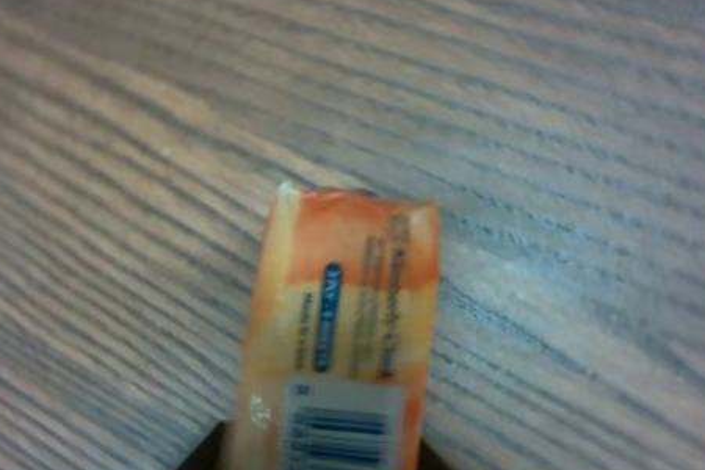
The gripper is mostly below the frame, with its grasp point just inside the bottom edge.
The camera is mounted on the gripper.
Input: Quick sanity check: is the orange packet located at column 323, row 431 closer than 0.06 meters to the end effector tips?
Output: Yes.
